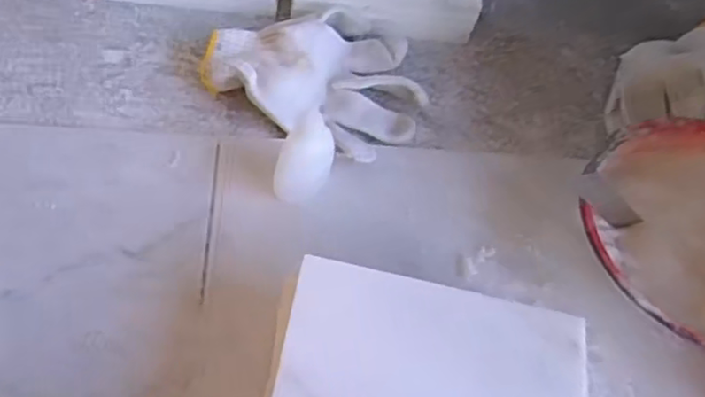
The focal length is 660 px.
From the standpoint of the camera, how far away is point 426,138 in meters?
0.53

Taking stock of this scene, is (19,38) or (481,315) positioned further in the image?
(19,38)

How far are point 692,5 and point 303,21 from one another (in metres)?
0.36

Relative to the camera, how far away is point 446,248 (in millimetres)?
461

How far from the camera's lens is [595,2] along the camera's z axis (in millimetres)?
643

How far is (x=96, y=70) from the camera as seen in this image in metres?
0.51

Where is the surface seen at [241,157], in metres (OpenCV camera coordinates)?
(-0.082, -0.030, 0.476)

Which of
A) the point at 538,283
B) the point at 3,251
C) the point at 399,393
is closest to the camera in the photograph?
the point at 399,393

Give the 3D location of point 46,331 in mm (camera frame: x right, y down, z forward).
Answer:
(-190, 83, 388)

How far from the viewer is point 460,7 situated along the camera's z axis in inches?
21.78

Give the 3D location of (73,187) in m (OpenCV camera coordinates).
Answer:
(-0.197, -0.008, 0.445)

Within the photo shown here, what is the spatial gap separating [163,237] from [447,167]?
0.21 meters

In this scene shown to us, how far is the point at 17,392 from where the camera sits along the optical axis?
367 mm

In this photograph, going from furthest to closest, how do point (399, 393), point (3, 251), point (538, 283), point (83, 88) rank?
point (83, 88) → point (538, 283) → point (3, 251) → point (399, 393)

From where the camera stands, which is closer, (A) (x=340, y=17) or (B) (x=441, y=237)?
(B) (x=441, y=237)

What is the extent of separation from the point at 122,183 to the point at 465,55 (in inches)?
11.91

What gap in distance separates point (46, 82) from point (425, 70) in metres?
0.31

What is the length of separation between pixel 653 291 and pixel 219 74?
0.33 meters

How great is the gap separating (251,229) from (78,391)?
0.492ft

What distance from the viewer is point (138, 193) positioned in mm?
449

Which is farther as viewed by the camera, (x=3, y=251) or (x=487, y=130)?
(x=487, y=130)

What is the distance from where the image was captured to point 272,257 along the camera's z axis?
435 mm

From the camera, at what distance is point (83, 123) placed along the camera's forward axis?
48.5 cm
